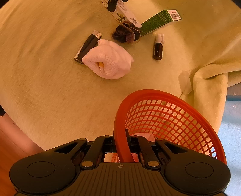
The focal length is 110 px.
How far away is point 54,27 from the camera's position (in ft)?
0.53

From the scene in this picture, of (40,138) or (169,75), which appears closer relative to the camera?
(40,138)

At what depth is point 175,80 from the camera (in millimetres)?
304

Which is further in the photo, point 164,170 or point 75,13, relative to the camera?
point 75,13

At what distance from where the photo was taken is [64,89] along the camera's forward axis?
0.18 m

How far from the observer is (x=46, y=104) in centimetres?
17.2

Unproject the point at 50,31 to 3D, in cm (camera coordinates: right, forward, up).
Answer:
(-10.8, 16.0, 14.2)

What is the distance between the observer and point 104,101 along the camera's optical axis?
208 mm

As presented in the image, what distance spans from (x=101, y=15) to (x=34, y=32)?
0.16 meters

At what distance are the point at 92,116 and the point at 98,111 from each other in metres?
0.02

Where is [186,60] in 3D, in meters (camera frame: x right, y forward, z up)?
(0.348, 0.330, 0.178)

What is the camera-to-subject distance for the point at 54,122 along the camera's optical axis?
0.18m

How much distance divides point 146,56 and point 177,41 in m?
0.22

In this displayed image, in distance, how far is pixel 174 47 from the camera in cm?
28.7

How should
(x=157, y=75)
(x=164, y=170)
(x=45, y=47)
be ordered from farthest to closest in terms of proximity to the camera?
(x=157, y=75) > (x=45, y=47) > (x=164, y=170)

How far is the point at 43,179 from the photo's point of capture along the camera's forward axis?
3.6 centimetres

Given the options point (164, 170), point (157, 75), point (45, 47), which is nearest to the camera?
point (164, 170)

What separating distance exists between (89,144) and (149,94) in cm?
10.4

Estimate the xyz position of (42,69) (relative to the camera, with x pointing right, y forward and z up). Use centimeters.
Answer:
(-11.2, 16.4, 6.1)

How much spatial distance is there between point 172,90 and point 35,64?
374 millimetres

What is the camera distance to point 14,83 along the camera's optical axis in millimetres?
147

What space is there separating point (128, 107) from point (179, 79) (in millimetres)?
314
